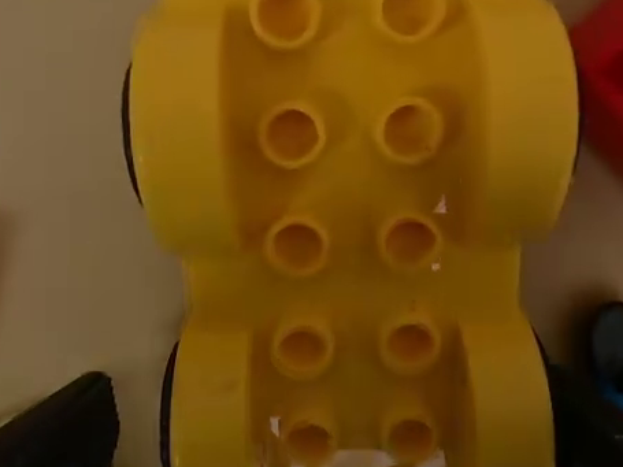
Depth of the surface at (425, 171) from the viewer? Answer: Around 0.071m.
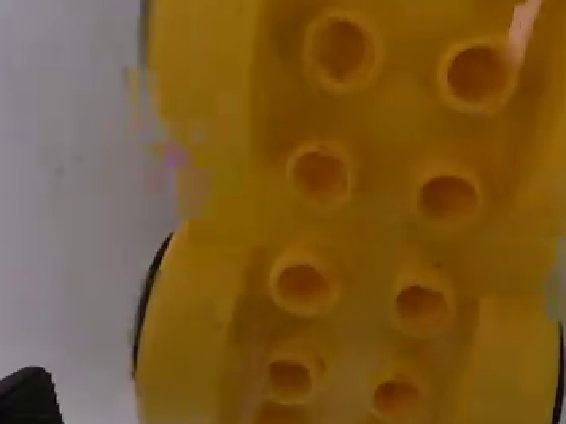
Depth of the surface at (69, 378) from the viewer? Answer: Around 0.131m.
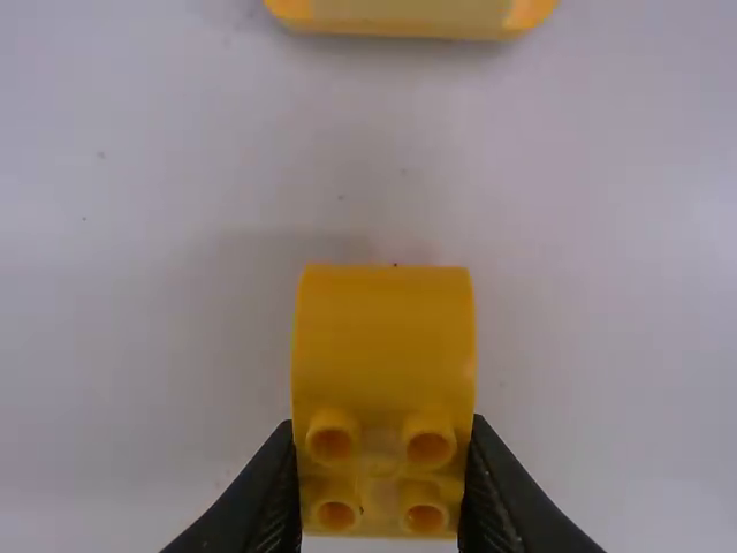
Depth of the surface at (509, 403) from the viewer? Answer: Around 0.120m.
